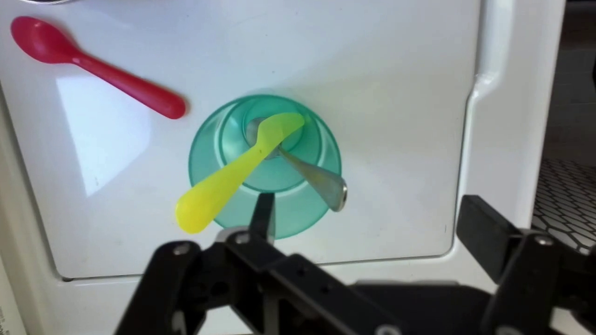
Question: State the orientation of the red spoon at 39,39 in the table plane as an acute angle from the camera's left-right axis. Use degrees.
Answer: 28

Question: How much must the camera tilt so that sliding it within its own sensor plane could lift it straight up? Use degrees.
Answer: 74

